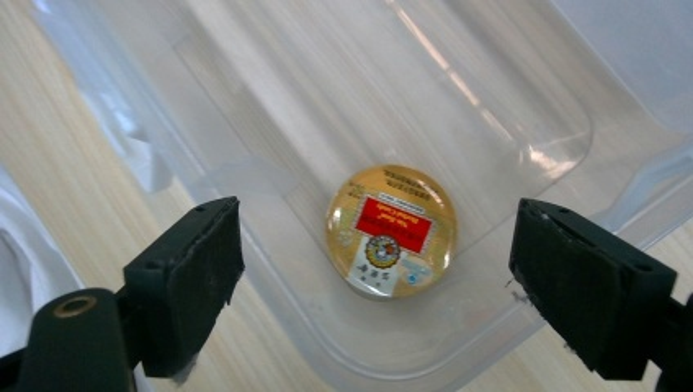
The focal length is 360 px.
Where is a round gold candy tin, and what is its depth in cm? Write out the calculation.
Position in the image: (391, 214)
Endpoints: (391, 165), (391, 298)
Apparent span = 298 − 165 = 133 px
True span ≈ 7.0 cm
Depth = focal length × true span ÷ apparent span = 360 × 7.0 ÷ 133 = 18.9 cm
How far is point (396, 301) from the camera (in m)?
0.211
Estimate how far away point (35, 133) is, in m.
0.231
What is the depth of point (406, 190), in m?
0.187
